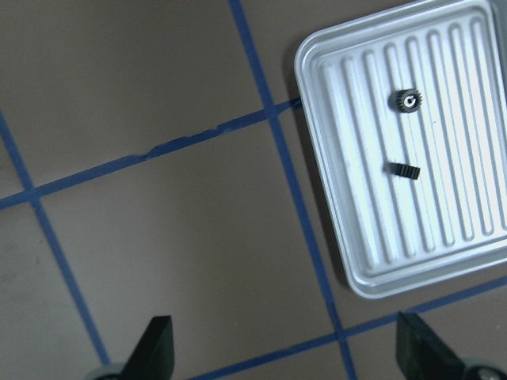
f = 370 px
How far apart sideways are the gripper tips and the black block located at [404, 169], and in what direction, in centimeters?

Right by 13.0 cm

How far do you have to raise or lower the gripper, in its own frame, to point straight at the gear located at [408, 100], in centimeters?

Up by 12.0 cm

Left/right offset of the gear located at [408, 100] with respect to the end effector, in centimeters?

Right by 13.0 cm

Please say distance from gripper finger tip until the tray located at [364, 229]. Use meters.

~0.232 m

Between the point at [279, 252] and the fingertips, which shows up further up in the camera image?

The point at [279, 252]

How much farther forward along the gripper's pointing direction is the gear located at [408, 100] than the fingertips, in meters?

~0.198 m

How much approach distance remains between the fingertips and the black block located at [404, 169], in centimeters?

~20.0 cm

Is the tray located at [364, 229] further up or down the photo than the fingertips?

Up

